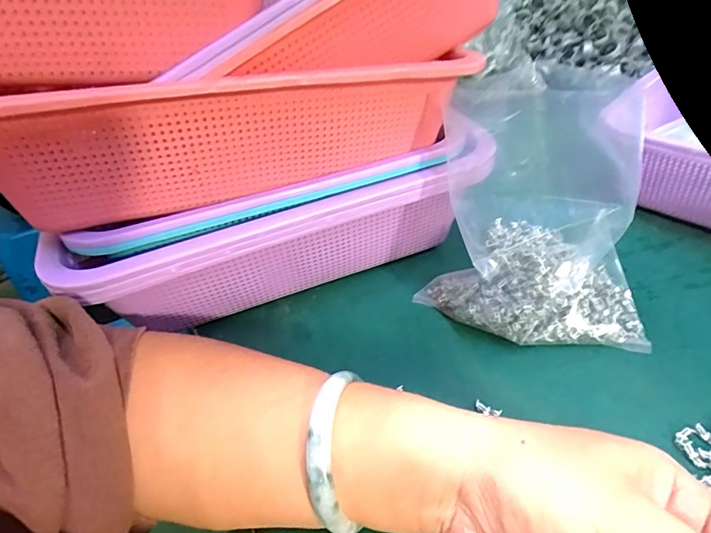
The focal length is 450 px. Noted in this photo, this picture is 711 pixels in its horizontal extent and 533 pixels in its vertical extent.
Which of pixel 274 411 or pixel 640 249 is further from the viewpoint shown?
pixel 640 249

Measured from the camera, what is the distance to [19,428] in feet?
0.57

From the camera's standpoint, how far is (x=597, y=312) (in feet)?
0.96

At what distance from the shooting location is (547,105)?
31.4 centimetres

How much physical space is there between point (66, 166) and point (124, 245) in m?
0.05

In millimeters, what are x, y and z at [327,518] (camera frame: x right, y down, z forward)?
(-11, 100, 181)

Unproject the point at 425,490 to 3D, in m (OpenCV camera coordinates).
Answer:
(0.027, 0.085, 0.172)

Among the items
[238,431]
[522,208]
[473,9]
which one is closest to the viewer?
[238,431]

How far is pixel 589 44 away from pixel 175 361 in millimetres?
651

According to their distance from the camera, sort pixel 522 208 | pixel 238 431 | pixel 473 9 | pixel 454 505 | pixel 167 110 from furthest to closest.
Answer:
pixel 522 208 → pixel 473 9 → pixel 167 110 → pixel 238 431 → pixel 454 505

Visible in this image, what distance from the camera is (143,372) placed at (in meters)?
0.23

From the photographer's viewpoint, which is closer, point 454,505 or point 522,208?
point 454,505

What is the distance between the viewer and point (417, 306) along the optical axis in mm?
332

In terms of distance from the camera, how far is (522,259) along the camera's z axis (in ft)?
0.96

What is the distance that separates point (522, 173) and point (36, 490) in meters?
0.32

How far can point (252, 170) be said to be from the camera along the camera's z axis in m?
0.31

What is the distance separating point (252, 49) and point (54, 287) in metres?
0.17

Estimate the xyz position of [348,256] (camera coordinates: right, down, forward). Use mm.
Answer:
(-5, -8, 334)

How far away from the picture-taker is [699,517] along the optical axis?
0.511 feet

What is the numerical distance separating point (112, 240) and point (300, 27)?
153 millimetres

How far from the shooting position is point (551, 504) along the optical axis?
14.4 cm

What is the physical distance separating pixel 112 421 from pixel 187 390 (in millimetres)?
33

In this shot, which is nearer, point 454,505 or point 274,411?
point 454,505
